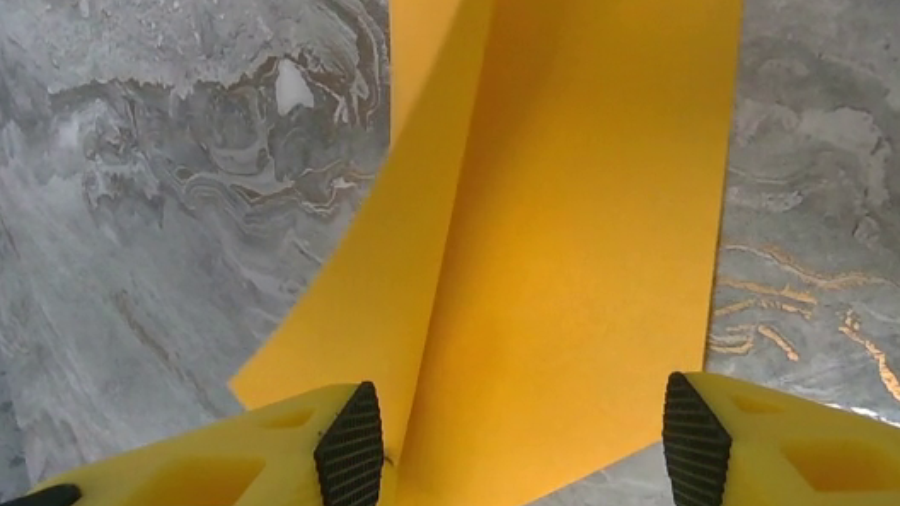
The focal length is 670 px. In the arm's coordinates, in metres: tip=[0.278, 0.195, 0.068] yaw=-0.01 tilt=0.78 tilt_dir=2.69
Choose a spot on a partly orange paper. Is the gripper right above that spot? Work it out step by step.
Partly orange paper: at (517, 283)
Going straight down, the gripper lands at: (697, 304)
Gap right in the image ≈ -0.044 m
Gap up in the image ≈ -0.004 m
Image right, in the arm's axes = (cos(yaw), sin(yaw)) = (cos(-0.01), sin(-0.01)) = (1.000, -0.010)
Image up, in the arm's axes = (-sin(yaw), cos(yaw)) = (0.010, 1.000)
Move = gap right × image right + gap up × image up = -0.044 × (1.000, -0.010) + (-0.004) × (0.010, 1.000) = (-0.044, -0.004) m
New position = tip + move = (0.278, 0.195) + (-0.044, -0.004) = (0.234, 0.191) m
Distance to move = √((-0.044)² + (-0.004)²) = 0.044 m
Lined up (within 0.02 m)? 0.044 ≥ 0.02, so no
